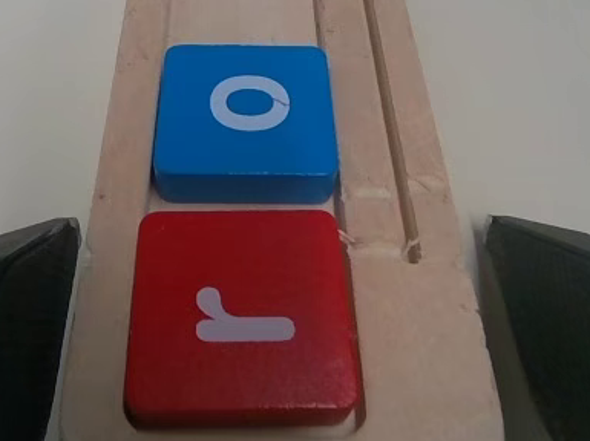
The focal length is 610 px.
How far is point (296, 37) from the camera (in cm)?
12.4
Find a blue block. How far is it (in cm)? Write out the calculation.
Position in the image: (245, 135)
Opposite edges: (157, 122), (333, 125)
Span in pixels = √((333 - 157)² + (125 - 122)²) = 176 px
True span ≈ 2.9 cm
Depth = focal length × true span / span in pixels = 610 × 2.9 / 176 = 10.1 cm
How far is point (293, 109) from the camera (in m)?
0.10
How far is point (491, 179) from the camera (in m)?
0.11
